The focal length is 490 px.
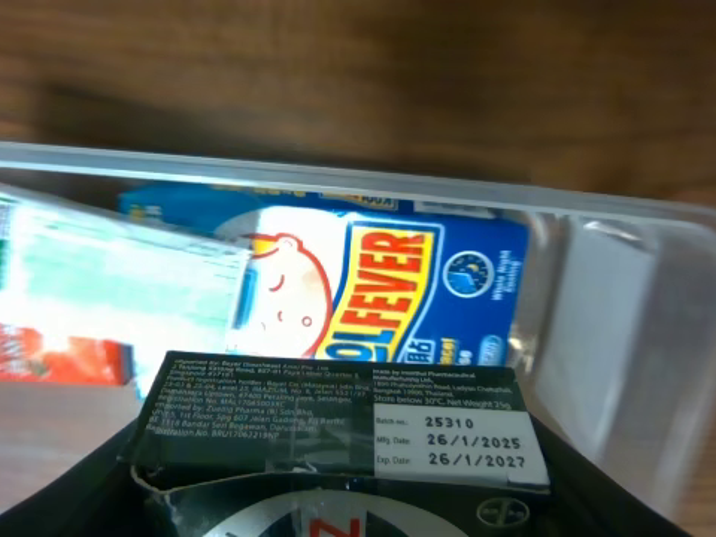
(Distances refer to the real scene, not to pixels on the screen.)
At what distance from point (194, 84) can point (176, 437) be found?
18.9cm

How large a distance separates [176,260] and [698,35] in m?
0.241

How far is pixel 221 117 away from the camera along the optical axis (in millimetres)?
222

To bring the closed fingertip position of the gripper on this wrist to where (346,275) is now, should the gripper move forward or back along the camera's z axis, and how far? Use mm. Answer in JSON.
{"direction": "forward", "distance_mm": 118}

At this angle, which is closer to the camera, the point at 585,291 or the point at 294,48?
the point at 294,48

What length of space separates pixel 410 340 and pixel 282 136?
0.367ft

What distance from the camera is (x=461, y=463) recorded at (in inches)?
2.72

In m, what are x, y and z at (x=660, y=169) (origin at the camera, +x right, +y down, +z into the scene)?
(0.143, -0.047, 0.232)

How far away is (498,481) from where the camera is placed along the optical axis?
0.067 metres

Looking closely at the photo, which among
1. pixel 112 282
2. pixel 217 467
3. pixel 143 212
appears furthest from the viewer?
pixel 143 212

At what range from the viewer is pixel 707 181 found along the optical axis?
235 mm

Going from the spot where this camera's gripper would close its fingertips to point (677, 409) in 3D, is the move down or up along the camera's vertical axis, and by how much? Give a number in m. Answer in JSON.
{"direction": "down", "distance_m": 0.044}

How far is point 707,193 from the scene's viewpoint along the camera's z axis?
9.30 inches

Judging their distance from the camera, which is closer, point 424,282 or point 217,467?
point 217,467

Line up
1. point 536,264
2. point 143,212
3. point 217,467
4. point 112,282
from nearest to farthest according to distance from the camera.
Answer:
point 217,467 → point 112,282 → point 143,212 → point 536,264

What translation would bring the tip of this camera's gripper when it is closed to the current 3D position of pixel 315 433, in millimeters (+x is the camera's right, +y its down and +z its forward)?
(-3, -10, -23)

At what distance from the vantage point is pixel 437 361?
0.225 metres

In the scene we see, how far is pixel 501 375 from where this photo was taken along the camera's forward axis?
0.276ft

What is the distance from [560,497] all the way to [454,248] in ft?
0.486

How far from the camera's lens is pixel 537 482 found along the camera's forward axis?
68 mm

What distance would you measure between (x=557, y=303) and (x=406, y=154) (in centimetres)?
11.0

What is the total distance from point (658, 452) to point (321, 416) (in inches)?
11.20

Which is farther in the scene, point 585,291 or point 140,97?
point 585,291

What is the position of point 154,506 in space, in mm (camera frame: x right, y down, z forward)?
(-30, 35, 69)

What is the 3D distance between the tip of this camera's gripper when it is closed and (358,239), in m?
0.123

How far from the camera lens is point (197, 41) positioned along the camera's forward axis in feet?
0.695

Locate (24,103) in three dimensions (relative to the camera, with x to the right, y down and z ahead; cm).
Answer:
(-15.6, -7.7, 21.8)
